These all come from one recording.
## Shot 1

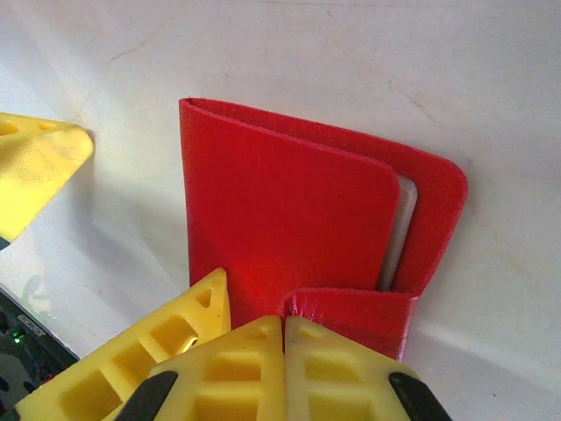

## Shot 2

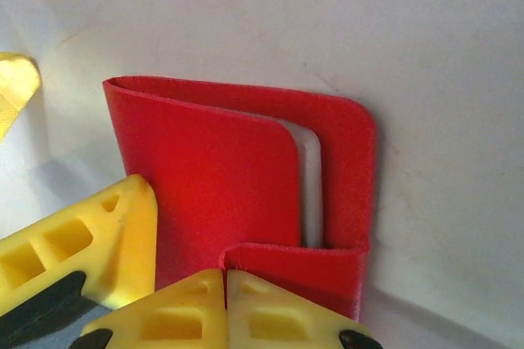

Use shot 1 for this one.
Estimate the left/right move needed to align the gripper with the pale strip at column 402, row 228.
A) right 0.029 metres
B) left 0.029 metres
A
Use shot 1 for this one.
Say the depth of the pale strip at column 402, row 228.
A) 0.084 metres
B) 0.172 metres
A
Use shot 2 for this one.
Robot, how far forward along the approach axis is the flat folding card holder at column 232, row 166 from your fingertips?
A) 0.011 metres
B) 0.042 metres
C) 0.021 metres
A
